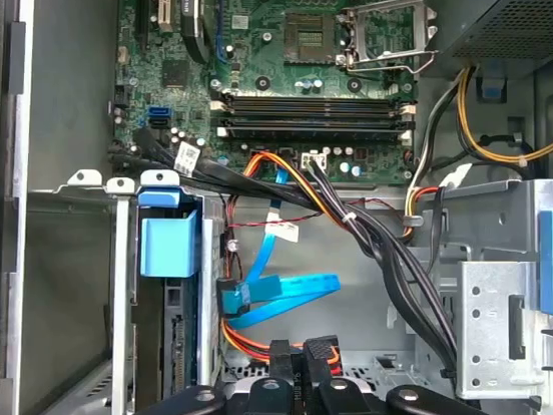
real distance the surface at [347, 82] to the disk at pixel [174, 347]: 24cm
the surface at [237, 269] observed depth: 28cm
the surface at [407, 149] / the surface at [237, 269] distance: 16cm
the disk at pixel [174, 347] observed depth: 18cm
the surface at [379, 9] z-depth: 31cm
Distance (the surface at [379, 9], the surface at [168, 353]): 29cm
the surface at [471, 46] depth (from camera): 28cm
